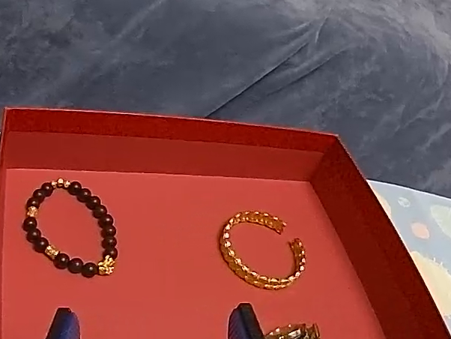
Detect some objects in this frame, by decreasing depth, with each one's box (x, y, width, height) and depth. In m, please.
1. gold bangle: [219, 211, 87, 79]; 0.314 m
2. black bead bracelet: [22, 178, 96, 100]; 0.254 m

